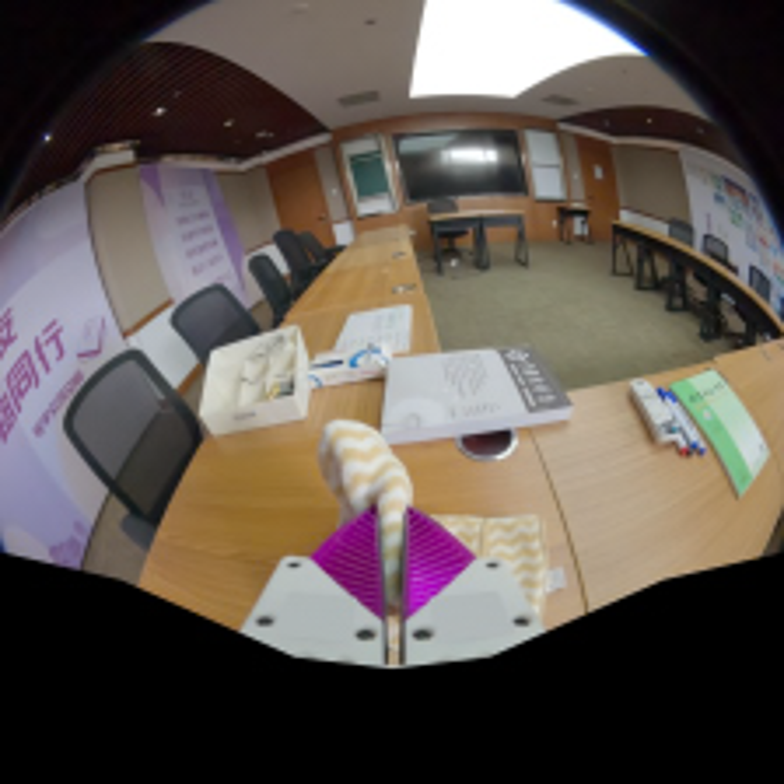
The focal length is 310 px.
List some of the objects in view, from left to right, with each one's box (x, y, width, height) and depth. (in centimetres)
- purple banner: [140, 164, 108, 140], 287.5 cm
- black mesh chair: [172, 284, 90, 80], 123.9 cm
- white box: [200, 326, 112, 108], 51.0 cm
- black mesh chair: [248, 252, 46, 77], 170.4 cm
- black mesh chair: [273, 231, 53, 67], 237.6 cm
- black mesh chair: [298, 231, 48, 35], 304.4 cm
- white box: [308, 343, 84, 45], 59.5 cm
- white thick book: [332, 304, 81, 50], 78.7 cm
- white thick book: [382, 346, 192, 98], 47.6 cm
- large black display screen: [396, 130, 132, 73], 425.0 cm
- black mesh chair: [427, 200, 42, 59], 421.1 cm

